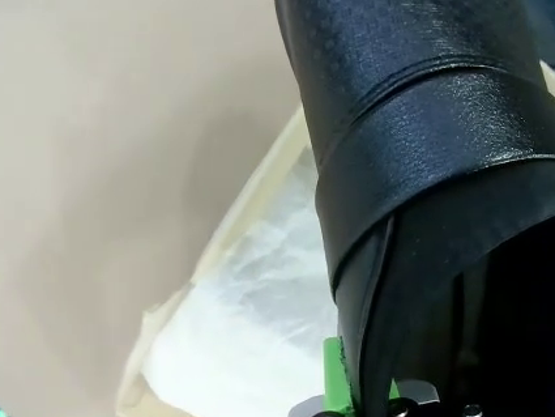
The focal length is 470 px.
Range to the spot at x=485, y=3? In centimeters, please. 9.7 cm
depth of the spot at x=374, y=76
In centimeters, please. 9.6 cm
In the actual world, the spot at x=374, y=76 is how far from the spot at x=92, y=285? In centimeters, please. 37.4 cm
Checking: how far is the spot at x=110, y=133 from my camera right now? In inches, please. 14.4 in
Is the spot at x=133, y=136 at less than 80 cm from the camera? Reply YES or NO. YES
